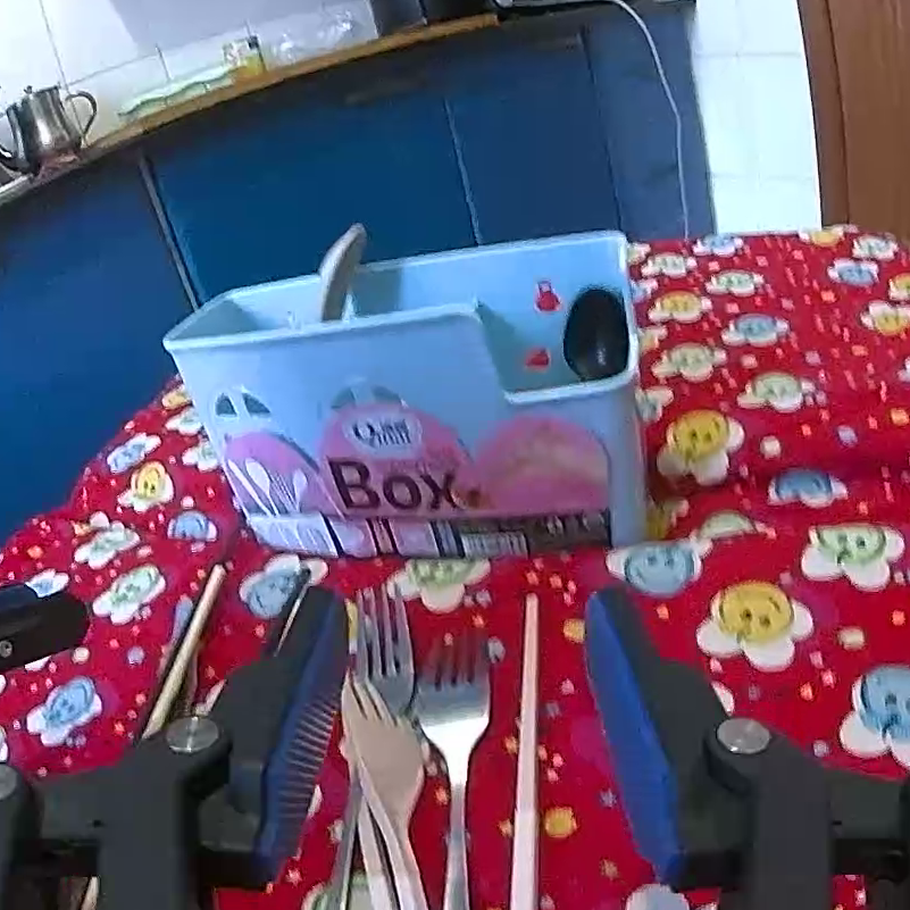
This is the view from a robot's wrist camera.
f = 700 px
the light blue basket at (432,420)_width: 12.6 centimeters
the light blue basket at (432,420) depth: 25.3 centimeters
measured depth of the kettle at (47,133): 93.2 centimeters
